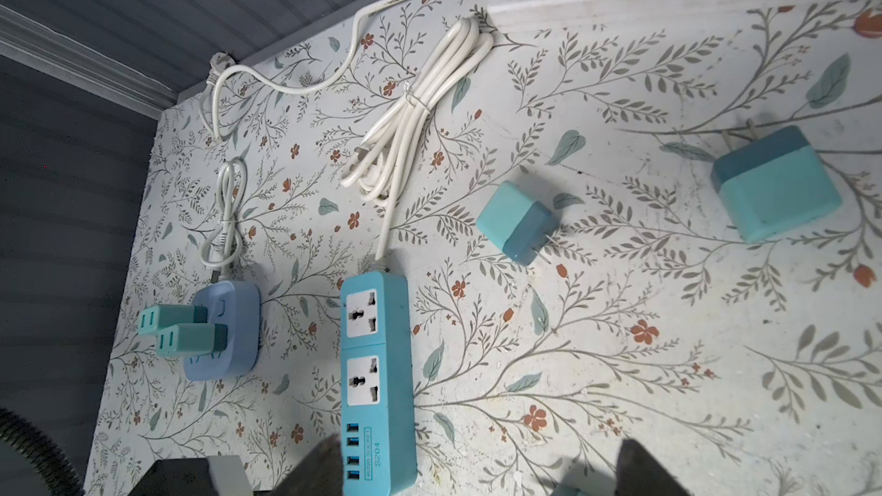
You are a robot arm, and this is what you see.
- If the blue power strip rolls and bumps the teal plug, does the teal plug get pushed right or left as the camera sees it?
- right
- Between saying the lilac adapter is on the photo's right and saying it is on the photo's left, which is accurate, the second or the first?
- the second
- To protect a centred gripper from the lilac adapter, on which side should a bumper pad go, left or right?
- left
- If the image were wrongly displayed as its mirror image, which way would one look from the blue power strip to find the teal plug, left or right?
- left
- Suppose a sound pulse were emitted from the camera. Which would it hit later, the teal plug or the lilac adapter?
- the lilac adapter
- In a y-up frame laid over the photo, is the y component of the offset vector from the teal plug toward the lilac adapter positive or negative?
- negative
